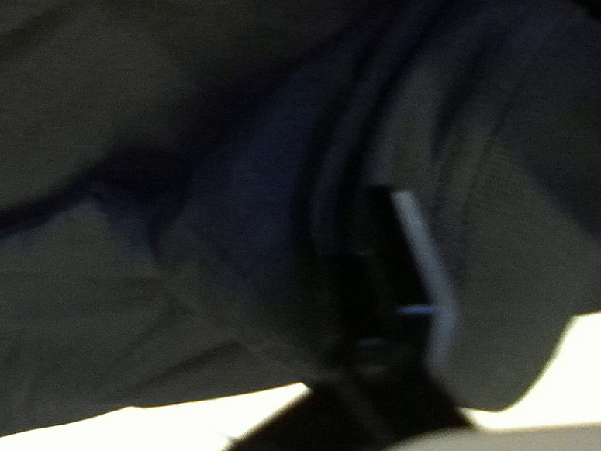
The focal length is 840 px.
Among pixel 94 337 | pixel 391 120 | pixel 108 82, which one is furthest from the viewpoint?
pixel 94 337

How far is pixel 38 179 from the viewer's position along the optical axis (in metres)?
0.233

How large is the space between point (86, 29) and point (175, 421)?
0.577 feet

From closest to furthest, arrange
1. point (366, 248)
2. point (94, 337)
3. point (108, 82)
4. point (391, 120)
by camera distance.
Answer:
point (366, 248) → point (391, 120) → point (108, 82) → point (94, 337)

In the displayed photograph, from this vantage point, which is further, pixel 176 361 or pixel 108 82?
pixel 176 361

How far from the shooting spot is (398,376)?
107 mm

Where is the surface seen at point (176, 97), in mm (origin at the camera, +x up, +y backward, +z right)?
(32, -207, -31)

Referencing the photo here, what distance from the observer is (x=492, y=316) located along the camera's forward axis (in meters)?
0.174

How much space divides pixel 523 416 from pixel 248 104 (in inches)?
6.12

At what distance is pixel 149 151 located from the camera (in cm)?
22.1

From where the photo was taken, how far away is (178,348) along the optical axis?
27.6cm

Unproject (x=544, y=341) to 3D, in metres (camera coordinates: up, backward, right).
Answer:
(-0.024, -0.179, 0.050)

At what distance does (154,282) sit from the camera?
0.843 ft

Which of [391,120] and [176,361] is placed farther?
[176,361]

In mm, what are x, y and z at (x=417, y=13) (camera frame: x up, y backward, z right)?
(41, -166, 22)

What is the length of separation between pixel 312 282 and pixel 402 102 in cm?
4.1

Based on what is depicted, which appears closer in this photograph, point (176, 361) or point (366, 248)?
point (366, 248)

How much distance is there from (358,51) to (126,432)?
21.2cm

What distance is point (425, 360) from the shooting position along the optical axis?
11.6 centimetres

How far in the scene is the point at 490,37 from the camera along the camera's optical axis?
0.522ft

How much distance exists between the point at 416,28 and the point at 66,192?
0.385ft

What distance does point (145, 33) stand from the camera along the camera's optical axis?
19.4 cm
